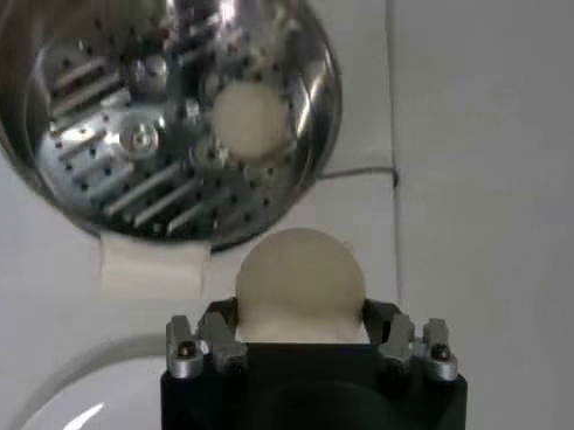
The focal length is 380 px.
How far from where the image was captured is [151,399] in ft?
1.484

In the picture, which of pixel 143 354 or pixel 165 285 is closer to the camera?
pixel 165 285

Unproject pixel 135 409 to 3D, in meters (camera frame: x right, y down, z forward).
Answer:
(-0.180, 0.230, 0.447)

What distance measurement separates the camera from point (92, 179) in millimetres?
360

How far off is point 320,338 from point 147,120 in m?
0.287

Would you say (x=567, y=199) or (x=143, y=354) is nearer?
(x=567, y=199)

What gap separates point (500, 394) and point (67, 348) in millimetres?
479

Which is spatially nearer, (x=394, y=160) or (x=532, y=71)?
(x=532, y=71)

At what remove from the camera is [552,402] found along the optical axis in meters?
0.323

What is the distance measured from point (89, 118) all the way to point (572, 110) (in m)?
0.443

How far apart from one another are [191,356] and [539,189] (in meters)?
0.354

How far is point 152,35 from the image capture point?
0.403 meters

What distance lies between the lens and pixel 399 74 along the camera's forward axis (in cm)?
64.5

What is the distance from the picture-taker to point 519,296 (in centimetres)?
36.7

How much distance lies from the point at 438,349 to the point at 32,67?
407 millimetres

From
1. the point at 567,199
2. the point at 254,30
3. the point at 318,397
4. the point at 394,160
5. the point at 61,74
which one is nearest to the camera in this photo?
the point at 318,397

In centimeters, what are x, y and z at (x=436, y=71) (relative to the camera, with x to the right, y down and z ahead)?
(20.9, -20.0, 53.7)

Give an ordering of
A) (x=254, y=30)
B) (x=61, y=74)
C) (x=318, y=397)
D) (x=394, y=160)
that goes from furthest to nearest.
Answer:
(x=394, y=160), (x=254, y=30), (x=61, y=74), (x=318, y=397)

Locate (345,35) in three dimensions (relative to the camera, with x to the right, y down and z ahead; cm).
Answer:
(9.9, -30.5, 65.0)

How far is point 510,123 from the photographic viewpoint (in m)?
0.401

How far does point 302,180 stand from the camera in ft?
1.145

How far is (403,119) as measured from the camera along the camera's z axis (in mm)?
616
